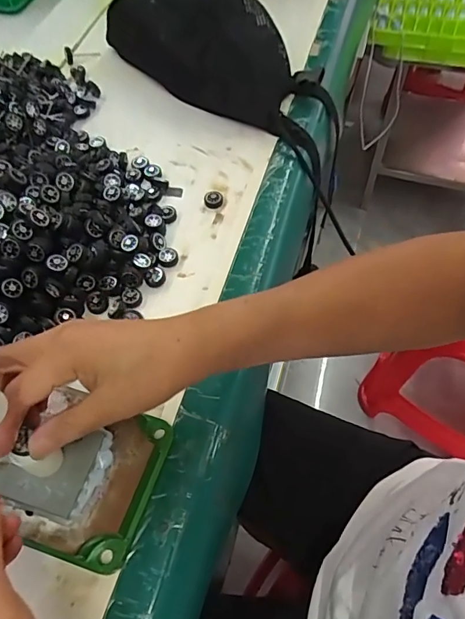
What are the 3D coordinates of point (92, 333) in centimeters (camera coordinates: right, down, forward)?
(-8.5, 1.6, 27.8)

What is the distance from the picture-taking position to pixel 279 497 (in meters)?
0.585

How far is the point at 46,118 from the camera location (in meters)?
0.565

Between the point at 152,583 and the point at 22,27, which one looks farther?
the point at 22,27

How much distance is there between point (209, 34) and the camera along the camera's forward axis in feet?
1.901

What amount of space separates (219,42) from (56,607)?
1.969 ft

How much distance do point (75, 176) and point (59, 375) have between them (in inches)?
10.78

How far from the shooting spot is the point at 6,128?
54.0 cm

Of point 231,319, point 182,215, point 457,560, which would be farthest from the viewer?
point 182,215

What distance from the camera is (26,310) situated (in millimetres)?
407

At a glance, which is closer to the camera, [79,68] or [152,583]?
[152,583]

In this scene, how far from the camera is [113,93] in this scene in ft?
2.031

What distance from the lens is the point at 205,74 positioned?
1.899ft

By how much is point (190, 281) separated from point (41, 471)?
219 millimetres

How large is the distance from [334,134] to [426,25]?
0.775 meters

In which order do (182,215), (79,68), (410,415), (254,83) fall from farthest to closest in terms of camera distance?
(410,415) > (79,68) > (254,83) > (182,215)

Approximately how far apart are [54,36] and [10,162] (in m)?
0.433

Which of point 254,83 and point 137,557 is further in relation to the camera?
point 254,83

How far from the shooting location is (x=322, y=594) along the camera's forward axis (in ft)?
1.309

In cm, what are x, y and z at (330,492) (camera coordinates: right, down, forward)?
(12.5, 23.7, 57.4)

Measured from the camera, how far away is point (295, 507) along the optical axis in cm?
57.6

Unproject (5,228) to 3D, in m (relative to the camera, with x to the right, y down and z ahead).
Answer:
(-0.198, -0.068, 0.413)

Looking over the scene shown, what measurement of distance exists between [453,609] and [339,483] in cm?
36.3
